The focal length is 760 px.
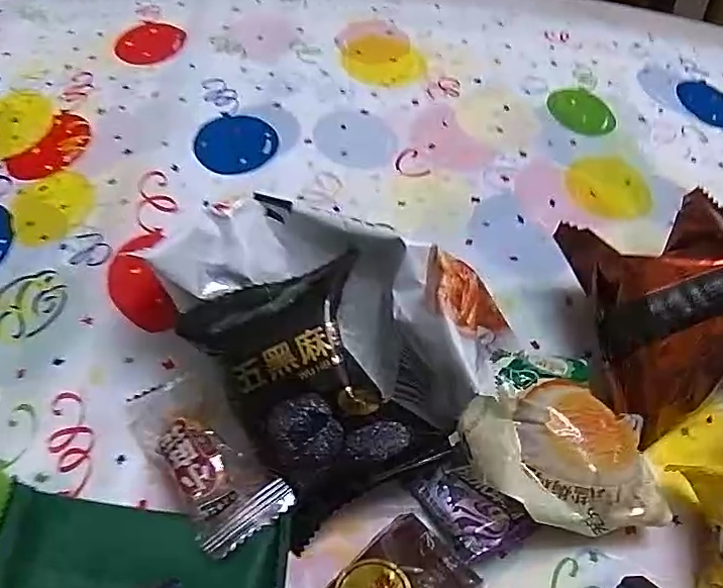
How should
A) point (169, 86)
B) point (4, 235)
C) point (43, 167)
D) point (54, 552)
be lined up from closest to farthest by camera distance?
point (54, 552) < point (4, 235) < point (43, 167) < point (169, 86)

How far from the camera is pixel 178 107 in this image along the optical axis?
353 mm

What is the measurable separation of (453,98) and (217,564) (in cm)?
26.8

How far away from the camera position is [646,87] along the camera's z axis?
16.41 inches

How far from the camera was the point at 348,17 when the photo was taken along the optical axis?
43.2 centimetres

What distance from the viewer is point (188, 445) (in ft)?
0.70

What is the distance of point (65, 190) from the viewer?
0.31 meters

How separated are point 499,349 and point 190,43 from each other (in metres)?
0.27

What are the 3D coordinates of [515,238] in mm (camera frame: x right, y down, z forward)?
(63, -23, 308)

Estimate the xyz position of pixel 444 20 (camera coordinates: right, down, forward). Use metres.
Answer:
(0.048, -0.168, 0.440)

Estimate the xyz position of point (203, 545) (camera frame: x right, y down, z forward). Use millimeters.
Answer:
(-43, 66, 193)

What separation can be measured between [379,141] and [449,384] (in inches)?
6.77

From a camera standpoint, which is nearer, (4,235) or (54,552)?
(54,552)

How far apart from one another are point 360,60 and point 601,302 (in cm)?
21.1

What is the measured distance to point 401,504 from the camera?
8.71 inches

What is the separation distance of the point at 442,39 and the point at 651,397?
26.4cm

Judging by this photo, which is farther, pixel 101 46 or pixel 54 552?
pixel 101 46

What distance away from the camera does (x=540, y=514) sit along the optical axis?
0.20m

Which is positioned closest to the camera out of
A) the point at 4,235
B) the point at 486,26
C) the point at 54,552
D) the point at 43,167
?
the point at 54,552

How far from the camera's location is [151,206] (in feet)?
0.99

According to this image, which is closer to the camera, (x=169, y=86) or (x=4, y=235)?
(x=4, y=235)

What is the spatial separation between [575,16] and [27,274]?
0.38 metres

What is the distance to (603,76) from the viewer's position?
16.43 inches
